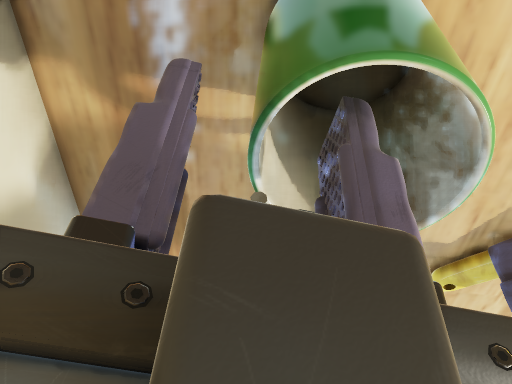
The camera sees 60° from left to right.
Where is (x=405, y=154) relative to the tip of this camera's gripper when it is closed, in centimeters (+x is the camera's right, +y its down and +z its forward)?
(6.1, 1.1, 3.6)

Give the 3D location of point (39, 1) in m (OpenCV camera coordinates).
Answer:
(-0.103, -0.091, 0.213)

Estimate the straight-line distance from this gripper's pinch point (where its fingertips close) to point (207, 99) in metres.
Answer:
0.096

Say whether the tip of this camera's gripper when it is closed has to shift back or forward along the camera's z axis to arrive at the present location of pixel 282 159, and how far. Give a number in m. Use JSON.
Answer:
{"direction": "forward", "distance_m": 0.031}

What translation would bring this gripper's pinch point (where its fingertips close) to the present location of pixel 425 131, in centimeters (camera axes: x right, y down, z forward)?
(6.8, 0.2, 3.1)

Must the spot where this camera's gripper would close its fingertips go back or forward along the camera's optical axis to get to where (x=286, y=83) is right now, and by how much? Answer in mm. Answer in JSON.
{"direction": "back", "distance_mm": 24}

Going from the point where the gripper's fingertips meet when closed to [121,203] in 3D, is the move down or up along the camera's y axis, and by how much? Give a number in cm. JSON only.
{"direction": "down", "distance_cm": 3.0}

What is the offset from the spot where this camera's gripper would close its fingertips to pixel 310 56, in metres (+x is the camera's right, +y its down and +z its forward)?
(0.013, -0.013, -0.023)

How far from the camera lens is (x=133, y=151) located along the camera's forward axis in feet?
0.346

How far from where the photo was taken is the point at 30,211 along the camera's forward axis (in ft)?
0.808

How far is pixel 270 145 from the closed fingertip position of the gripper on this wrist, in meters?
0.025

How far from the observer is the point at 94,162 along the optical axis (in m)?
0.280

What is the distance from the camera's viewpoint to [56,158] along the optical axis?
0.273m

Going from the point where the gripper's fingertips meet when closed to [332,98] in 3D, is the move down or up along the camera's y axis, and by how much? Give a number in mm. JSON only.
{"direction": "up", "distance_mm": 21}

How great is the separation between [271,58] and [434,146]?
74mm

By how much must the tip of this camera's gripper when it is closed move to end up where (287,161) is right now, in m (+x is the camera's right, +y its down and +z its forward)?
(0.011, 0.014, 0.034)

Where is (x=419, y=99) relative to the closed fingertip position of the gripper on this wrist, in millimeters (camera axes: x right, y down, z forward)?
(70, -14, 44)

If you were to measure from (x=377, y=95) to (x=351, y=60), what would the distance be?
0.113 m

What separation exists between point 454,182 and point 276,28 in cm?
8.9

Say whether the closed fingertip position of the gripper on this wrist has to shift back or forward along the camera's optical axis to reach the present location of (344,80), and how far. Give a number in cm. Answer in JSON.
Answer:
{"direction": "forward", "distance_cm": 6.9}
